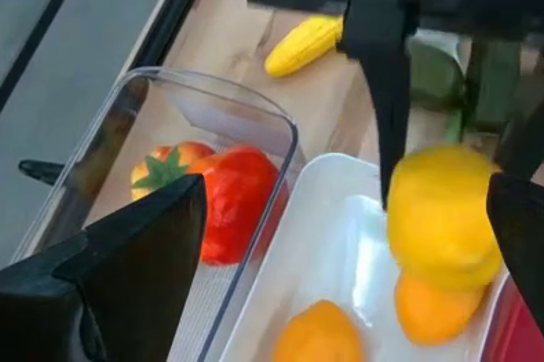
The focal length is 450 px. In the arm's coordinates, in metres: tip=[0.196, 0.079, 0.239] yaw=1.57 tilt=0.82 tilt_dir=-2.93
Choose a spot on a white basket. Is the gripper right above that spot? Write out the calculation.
White basket: at (336, 245)
Spot straight below the gripper: (392, 284)
Error right in the image ≈ -0.041 m
Error up in the image ≈ 0.032 m
Image right, in the arm's axes = (cos(yaw), sin(yaw)) = (cos(1.57), sin(1.57)) = (0.001, 1.000)
Image up, in the arm's axes = (-sin(yaw), cos(yaw)) = (-1.000, 0.001)
Move = error right × image right + error up × image up = -0.041 × (0.001, 1.000) + 0.032 × (-1.000, 0.001) = (-0.032, -0.041) m
Goal = tip + move = (0.196, 0.079) + (-0.032, -0.041) = (0.164, 0.038) m
Length of the move = √((-0.032)² + (-0.041)²) = 0.052 m
Lined up (within 0.02 m)? 0.052 ≥ 0.02, so no
